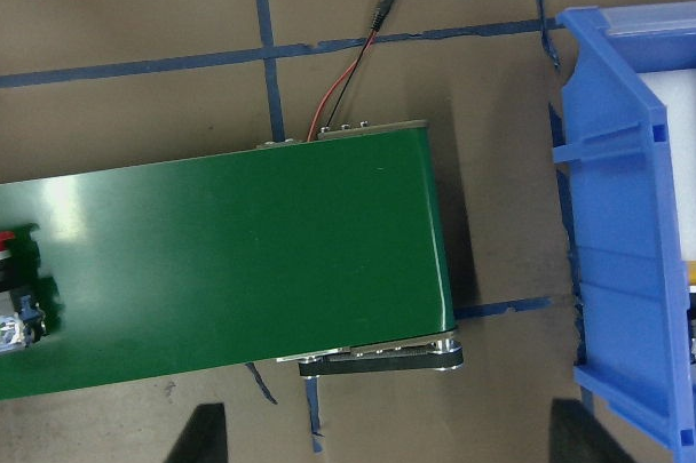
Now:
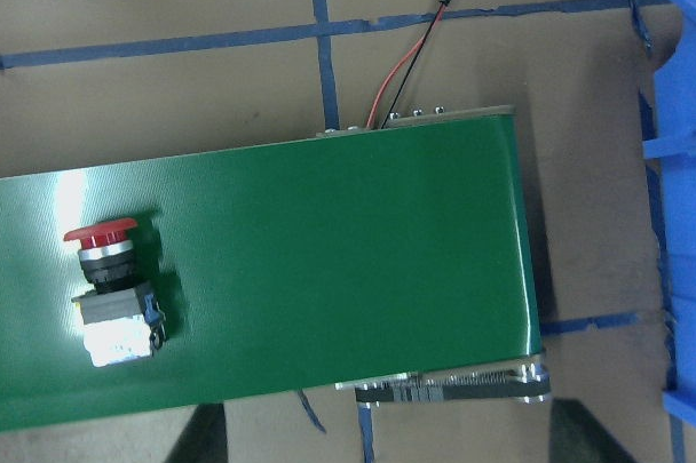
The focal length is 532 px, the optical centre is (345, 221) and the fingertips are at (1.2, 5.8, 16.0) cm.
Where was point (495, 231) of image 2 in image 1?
[412, 227]
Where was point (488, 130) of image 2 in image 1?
[406, 142]
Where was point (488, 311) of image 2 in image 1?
[407, 295]
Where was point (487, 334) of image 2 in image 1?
[405, 314]
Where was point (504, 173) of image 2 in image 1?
[420, 178]
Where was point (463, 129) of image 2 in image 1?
[383, 141]
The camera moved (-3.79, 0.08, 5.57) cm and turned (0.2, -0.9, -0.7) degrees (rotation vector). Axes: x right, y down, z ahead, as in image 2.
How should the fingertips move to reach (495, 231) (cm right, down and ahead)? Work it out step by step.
Match in image 1: (412, 227)
Lens distortion: small
Without the rotation = (412, 227) rotated by (-0.2, 0.9, 0.7) degrees = (420, 230)
Shift in x = 420 - 495 = -75 px
Pixels from centre = 420 - 345 = 75 px
Depth = (focal length * move right - pixels from centre * move ahead) / shift = (532 * (-3.79) - 75 * 5.57) / (-75) = (-2016.28 - 417.75) / (-75) = -2434.03 / (-75) = 32.5 cm
Right of the camera = (x - centre x) * depth / focal length = (495 - 345) * 32.5 / 532 = 9.2 cm
Down from the camera = (y - centre y) * depth / focal length = (231 - 221) * 32.5 / 532 = 0.6 cm
Offset = (right, down, depth) - fingertips = (9.2, 0.6, 32.5) - (1.2, 5.8, 16.0) = (8.0, -5.2, 16.5) cm
Between the fingers? no
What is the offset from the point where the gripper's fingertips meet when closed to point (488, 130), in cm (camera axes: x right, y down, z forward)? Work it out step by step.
Match in image 1: (406, 142)
Lens distortion: small
Without the rotation = (406, 142) rotated by (-0.2, 0.9, 0.7) degrees = (415, 145)
Shift in x = 415 - 488 = -73 px
Pixels from centre = 415 - 345 = 70 px
Depth = (focal length * move right - pixels from centre * move ahead) / shift = (532 * (-3.79) - 70 * 5.57) / (-73) = (-2016.28 - 389.9) / (-73) = -2406.18 / (-73) = 33.0 cm
Right of the camera = (x - centre x) * depth / focal length = (488 - 345) * 33.0 / 532 = 8.9 cm
Down from the camera = (y - centre y) * depth / focal length = (130 - 221) * 33.0 / 532 = -5.6 cm
Offset = (right, down, depth) - fingertips = (8.9, -5.6, 33.0) - (1.2, 5.8, 16.0) = (7.7, -11.4, 17.0) cm
Between the fingers? no
